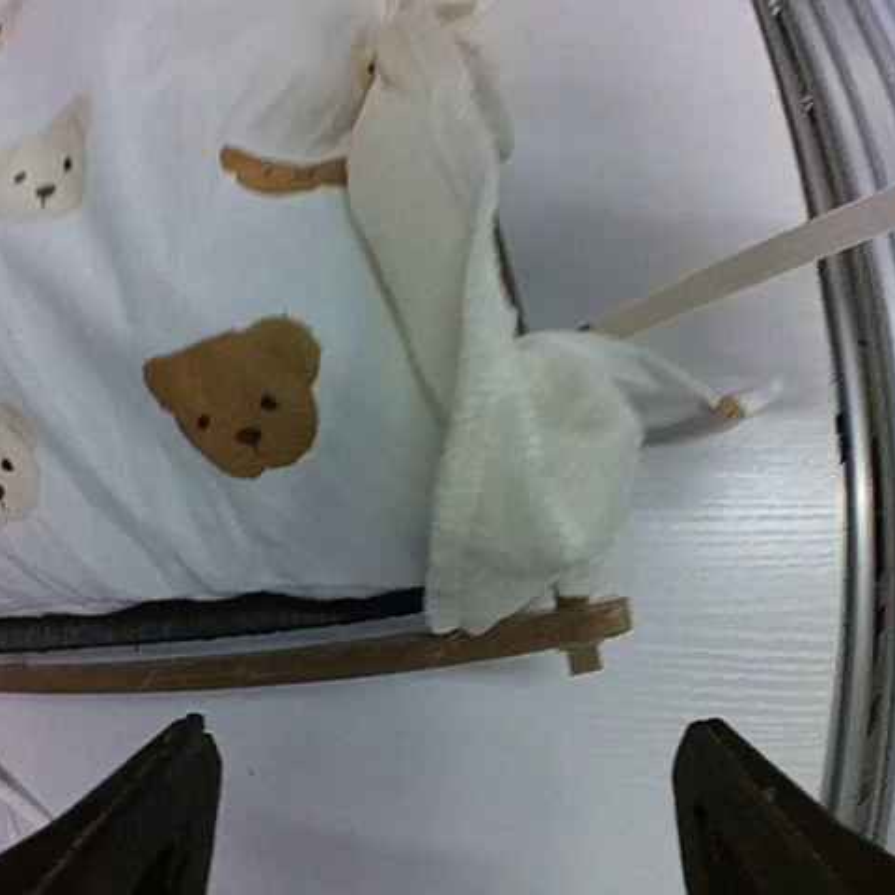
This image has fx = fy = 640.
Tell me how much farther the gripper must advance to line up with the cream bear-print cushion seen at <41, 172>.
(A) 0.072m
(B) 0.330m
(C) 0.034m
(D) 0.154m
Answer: A
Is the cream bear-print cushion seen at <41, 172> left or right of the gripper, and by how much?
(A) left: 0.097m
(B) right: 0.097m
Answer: A
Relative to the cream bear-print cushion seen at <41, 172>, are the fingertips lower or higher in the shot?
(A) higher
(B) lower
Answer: B
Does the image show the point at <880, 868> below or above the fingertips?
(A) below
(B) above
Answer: A
